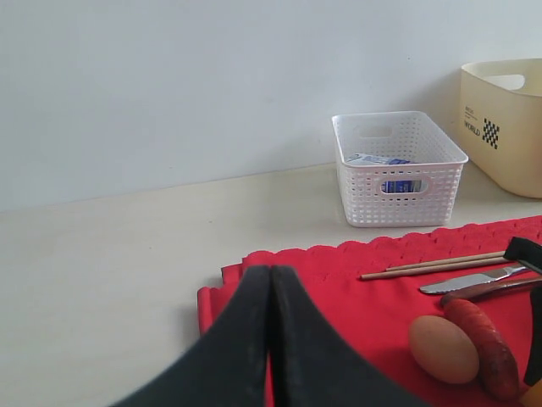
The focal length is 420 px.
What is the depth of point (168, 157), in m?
0.69
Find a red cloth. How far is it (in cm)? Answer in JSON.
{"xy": [371, 313], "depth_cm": 39.9}
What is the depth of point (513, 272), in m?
0.43
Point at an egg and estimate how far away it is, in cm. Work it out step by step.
Location: (443, 349)
Edges: (424, 369), (462, 331)
Size in the image = √((462 - 424)² + (369 - 331)²) = 54 px
Real size ≈ 4.2 cm
Depth = focal length · real size / size in the image = 420 · 4.2 / 54 = 32.7 cm
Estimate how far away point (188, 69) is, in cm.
64.0
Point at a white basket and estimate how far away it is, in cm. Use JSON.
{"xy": [409, 136], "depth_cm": 72.0}
